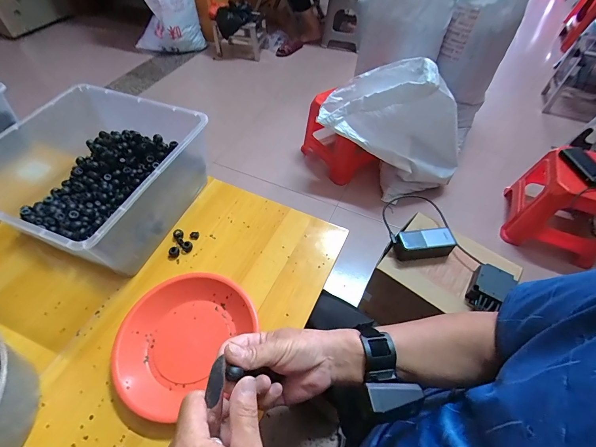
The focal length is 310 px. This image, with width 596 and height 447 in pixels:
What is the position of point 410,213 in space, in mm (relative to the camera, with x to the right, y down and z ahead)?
(434, -39, 1191)

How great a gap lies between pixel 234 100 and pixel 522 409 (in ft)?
5.348

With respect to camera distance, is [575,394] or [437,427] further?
[437,427]

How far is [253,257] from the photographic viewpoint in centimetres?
53.9

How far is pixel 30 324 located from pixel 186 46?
5.402 ft

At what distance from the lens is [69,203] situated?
1.810 ft

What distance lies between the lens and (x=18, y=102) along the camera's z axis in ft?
5.958

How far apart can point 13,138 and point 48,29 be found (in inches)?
66.29

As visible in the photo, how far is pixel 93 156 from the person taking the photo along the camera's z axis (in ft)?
1.960

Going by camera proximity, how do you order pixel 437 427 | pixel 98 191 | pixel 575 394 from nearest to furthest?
pixel 575 394, pixel 437 427, pixel 98 191

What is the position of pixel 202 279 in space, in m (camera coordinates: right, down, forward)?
(-0.149, 0.087, 0.486)

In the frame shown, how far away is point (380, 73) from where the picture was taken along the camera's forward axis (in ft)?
3.233

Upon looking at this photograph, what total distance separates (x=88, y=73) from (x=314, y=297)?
6.723 feet

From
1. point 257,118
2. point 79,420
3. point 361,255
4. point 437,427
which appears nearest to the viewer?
point 437,427

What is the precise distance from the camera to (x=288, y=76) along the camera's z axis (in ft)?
5.369

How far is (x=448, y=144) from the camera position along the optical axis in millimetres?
1102

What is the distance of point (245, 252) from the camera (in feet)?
1.793

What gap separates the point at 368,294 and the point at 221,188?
1.565 ft

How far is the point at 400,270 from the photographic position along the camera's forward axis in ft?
2.364

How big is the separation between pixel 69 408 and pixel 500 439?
1.603 feet

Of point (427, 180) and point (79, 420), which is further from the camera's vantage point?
point (427, 180)

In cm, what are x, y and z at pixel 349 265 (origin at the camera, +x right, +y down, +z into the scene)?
(18.3, 14.8, 109.5)
